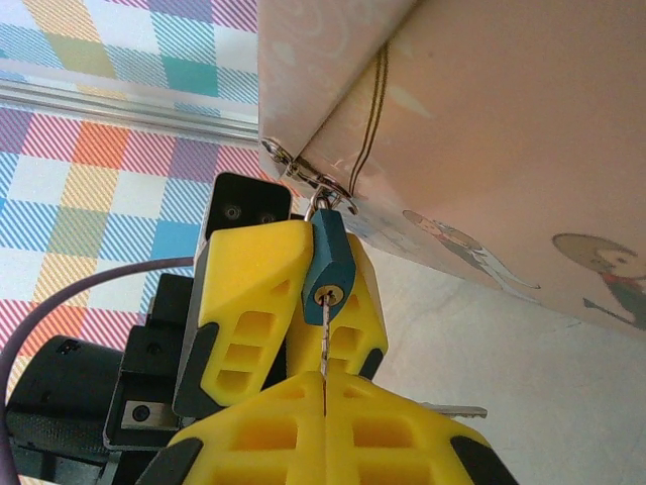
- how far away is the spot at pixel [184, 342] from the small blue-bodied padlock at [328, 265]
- 0.059 m
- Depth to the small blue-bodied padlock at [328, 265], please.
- 0.100 m
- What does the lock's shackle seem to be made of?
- It seems to be made of shiny metal.
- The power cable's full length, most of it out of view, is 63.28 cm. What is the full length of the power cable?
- 63.28 cm
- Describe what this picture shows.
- Yellow gripper fingers hold a small blue padlock and a key in its keyhole, next to a pinkish box with a metal latch and cartoon figures, with a colourful checked cloth to the left.
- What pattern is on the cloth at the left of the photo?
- multicoloured checks
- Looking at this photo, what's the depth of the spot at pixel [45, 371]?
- 0.192 m
